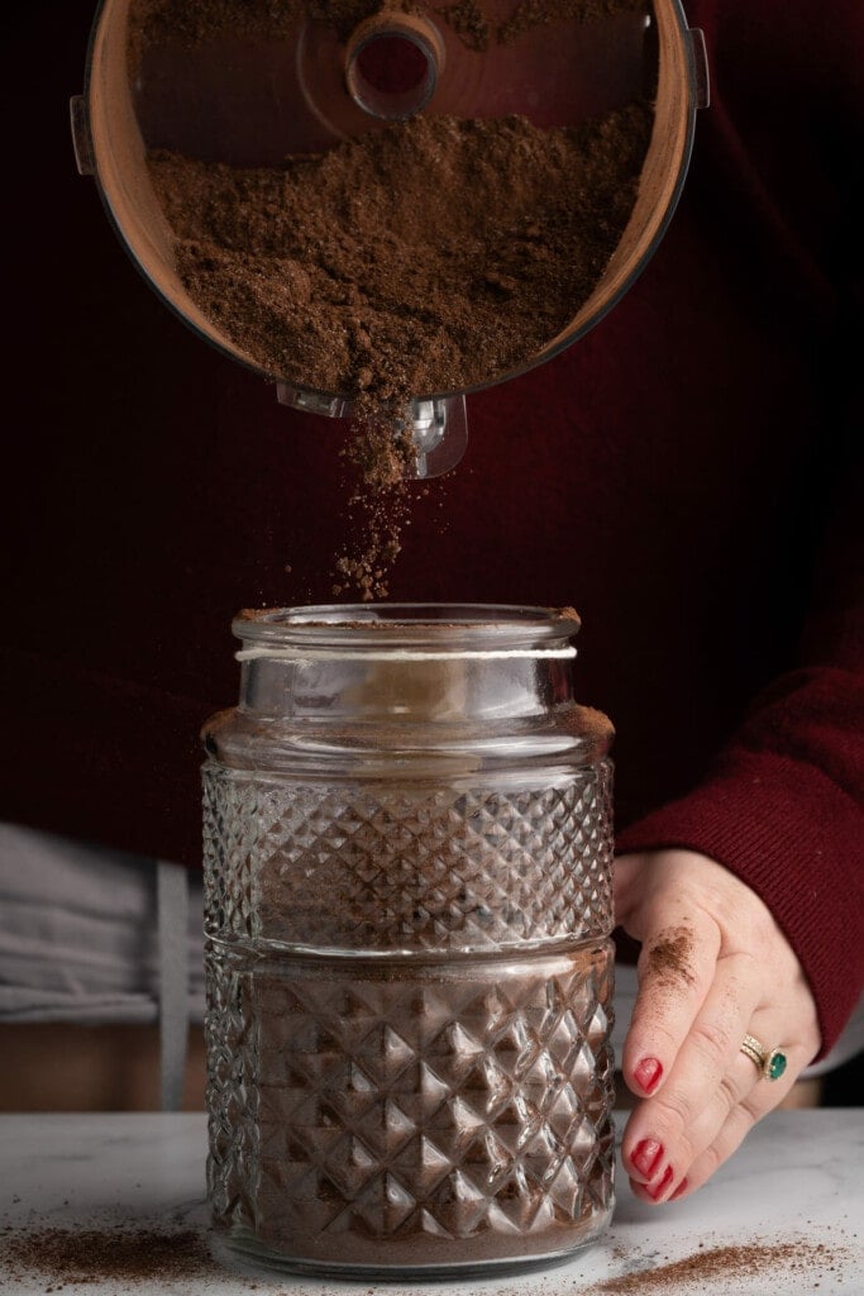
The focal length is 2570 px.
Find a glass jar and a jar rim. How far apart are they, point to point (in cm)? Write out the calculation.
Glass jar: pixel (411, 940), depth: about 73.5 cm
Jar rim: pixel (409, 627), depth: about 76.0 cm
Gap in the image plane: about 9.0 cm
Depth gap = 76.0 - 73.5 = 2.5 cm
Straight-line distance = sqrt(gap in the image plane^2 + depth gap^2) = sqrt(9.0^2 + 2.5^2) = 9.3 cm
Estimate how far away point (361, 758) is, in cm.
74.3
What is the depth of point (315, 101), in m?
0.865
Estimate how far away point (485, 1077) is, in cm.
73.7
